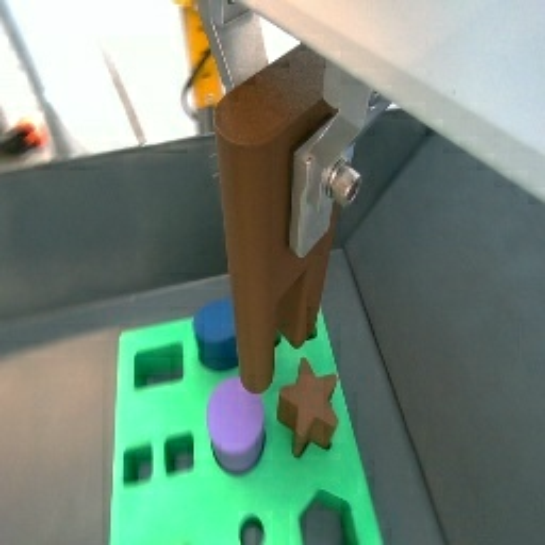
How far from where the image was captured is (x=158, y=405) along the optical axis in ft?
1.095

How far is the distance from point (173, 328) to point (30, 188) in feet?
0.618

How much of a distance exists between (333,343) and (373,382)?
0.059m

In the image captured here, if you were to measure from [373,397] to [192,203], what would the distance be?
0.281 metres

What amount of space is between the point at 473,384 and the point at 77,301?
1.550 ft

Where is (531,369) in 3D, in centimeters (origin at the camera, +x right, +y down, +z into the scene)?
(24.2, 6.7, 30.1)

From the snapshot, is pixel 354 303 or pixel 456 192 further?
pixel 354 303

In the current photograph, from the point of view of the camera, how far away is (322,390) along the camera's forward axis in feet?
0.958

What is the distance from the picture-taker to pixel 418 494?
1.135 feet

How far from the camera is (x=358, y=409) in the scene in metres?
0.386

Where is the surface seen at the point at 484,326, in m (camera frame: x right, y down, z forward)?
(0.222, 0.041, 0.335)

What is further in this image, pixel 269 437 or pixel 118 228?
pixel 118 228

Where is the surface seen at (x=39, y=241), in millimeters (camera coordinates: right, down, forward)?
(-264, -27, 383)

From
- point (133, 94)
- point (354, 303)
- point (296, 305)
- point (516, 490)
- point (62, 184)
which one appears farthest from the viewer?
point (133, 94)

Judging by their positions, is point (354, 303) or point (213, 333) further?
point (354, 303)

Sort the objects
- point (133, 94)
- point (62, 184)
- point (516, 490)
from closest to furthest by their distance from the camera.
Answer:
point (516, 490)
point (62, 184)
point (133, 94)

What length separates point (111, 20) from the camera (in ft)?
2.355

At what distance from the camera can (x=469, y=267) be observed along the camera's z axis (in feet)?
1.171

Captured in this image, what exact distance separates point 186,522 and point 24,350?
11.01 inches

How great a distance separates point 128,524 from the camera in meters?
0.286

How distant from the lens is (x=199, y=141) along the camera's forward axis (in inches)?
14.89

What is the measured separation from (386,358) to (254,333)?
281 mm

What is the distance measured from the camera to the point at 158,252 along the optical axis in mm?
429
